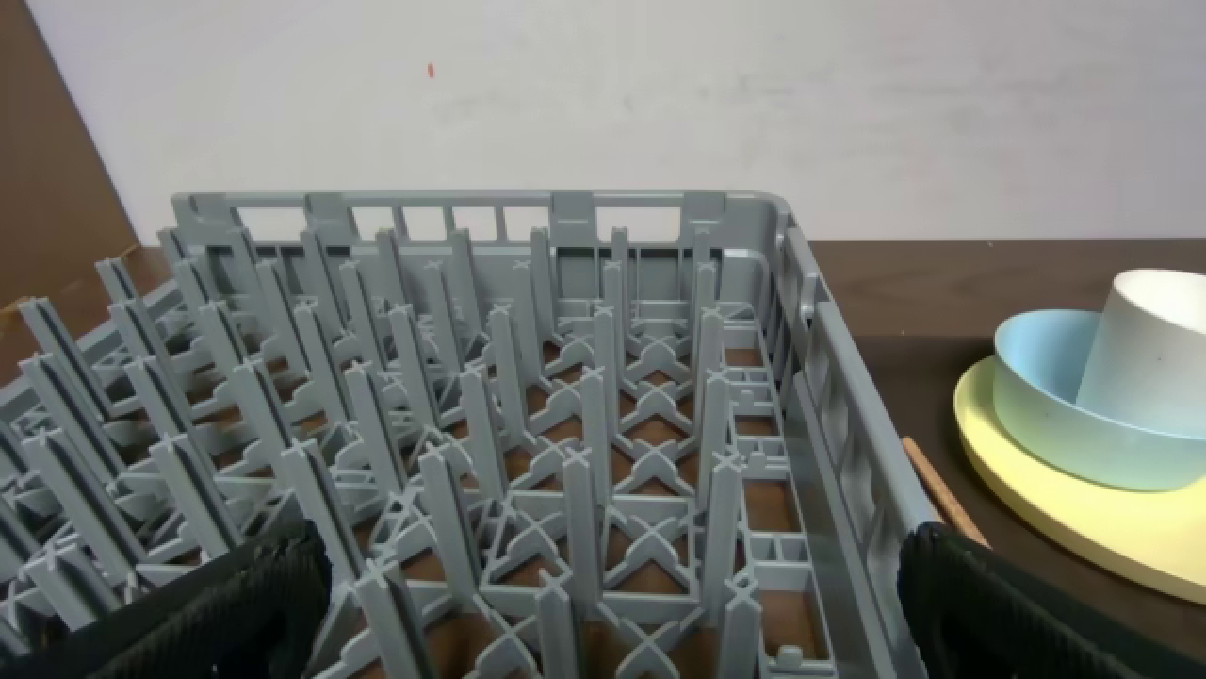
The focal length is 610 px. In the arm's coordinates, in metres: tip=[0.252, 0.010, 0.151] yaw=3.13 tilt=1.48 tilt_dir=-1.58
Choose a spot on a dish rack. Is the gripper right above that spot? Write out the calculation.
Dish rack: pixel (558, 415)
Where the gripper would land: below the image
Gap right in the image ≈ -0.033 m
Gap up in the image ≈ 0.232 m
Image right, in the arm's axes = (cos(yaw), sin(yaw)) = (cos(3.13), sin(3.13)) = (-1.000, 0.012)
Image up, in the arm's axes = (-sin(yaw), cos(yaw)) = (-0.012, -1.000)
Move = gap right · image right + gap up · image up = -0.033 · (-1.000, 0.012) + 0.232 · (-0.012, -1.000) = (0.030, -0.232) m
New position = tip + move = (0.252, 0.010) + (0.030, -0.232) = (0.282, -0.222) m
Distance to move = √(0.030² + (-0.232)²) = 0.234 m
Lined up (within 0.02 m)? 0.234 ≥ 0.02, so no
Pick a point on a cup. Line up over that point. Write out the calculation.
Cup: pixel (1140, 389)
Where the gripper would land: below the image
Gap right in the image ≈ 0.263 m
Gap up in the image ≈ 0.181 m
Image right, in the arm's axes = (cos(yaw), sin(yaw)) = (cos(3.13), sin(3.13)) = (-1.000, 0.012)
Image up, in the arm's axes = (-sin(yaw), cos(yaw)) = (-0.012, -1.000)
Move = gap right · image right + gap up · image up = 0.263 · (-1.000, 0.012) + 0.181 · (-0.012, -1.000) = (-0.265, -0.178) m
New position = tip + move = (0.252, 0.010) + (-0.265, -0.178) = (-0.013, -0.168) m
Distance to move = √((-0.265)² + (-0.178)²) = 0.319 m
Lined up already (within 0.02 m)? 0.319 ≥ 0.02, so no
